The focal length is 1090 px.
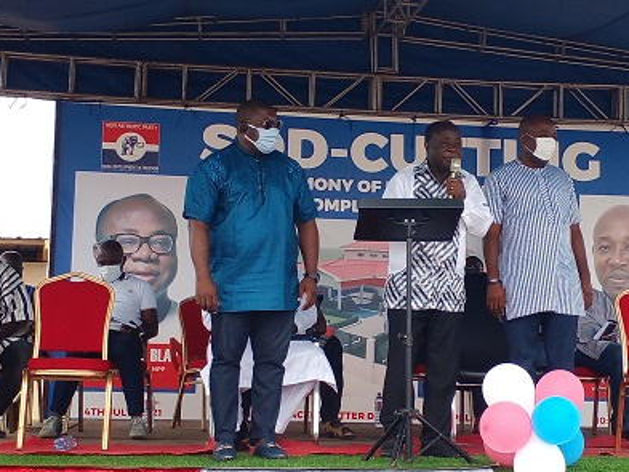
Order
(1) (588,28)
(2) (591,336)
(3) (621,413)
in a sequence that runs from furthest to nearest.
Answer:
1. (1) (588,28)
2. (2) (591,336)
3. (3) (621,413)

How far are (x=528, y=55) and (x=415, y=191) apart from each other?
15.8 feet

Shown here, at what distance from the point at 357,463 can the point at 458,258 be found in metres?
1.16

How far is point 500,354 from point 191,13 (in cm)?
390

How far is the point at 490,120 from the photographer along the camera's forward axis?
32.0ft

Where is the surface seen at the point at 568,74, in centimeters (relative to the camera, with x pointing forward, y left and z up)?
(982, -232, 147)

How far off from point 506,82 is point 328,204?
1.95 metres

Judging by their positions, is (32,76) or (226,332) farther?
(32,76)

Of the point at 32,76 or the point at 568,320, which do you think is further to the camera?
the point at 32,76

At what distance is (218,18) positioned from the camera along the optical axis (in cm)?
930

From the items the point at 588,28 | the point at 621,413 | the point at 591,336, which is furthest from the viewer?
the point at 588,28

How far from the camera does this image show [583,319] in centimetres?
769

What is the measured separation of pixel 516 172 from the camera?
18.9 feet

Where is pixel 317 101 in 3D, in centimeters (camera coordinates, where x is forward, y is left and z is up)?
(962, -3, 118)

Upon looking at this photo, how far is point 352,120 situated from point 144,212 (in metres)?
1.99

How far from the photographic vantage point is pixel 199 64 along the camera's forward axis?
9441 mm

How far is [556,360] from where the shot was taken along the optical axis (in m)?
5.52

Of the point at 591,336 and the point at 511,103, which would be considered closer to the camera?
the point at 591,336

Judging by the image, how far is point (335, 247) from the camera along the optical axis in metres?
9.58

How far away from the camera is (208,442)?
6.73 m

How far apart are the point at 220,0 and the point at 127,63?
117 centimetres

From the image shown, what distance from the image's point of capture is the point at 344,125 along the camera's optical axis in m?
9.73

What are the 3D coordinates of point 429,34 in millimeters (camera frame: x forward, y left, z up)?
(9652, -1024, 1794)
